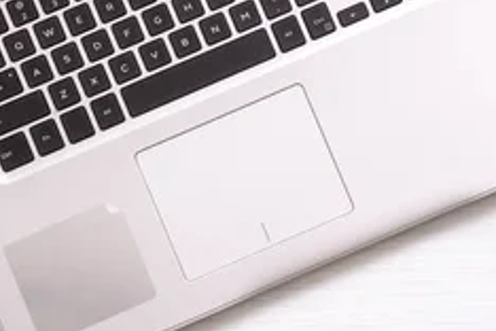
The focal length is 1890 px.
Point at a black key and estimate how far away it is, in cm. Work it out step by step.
Pixel: (198, 73)
Edges: (126, 105), (270, 41)
Apparent span = sqrt((270 - 126)^2 + (105 - 41)^2) = 158 px
Actual span: about 9.3 cm
Depth = focal length * actual span / apparent span = 1890 * 9.3 / 158 = 111.2 cm
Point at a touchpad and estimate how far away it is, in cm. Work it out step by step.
Pixel: (244, 183)
Edges: (162, 219), (327, 147)
Apparent span = sqrt((327 - 162)^2 + (219 - 147)^2) = 180 px
Actual span: about 10.6 cm
Depth = focal length * actual span / apparent span = 1890 * 10.6 / 180 = 111.3 cm
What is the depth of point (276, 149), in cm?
111.6
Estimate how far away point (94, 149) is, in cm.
111.1
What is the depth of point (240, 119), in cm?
111.6
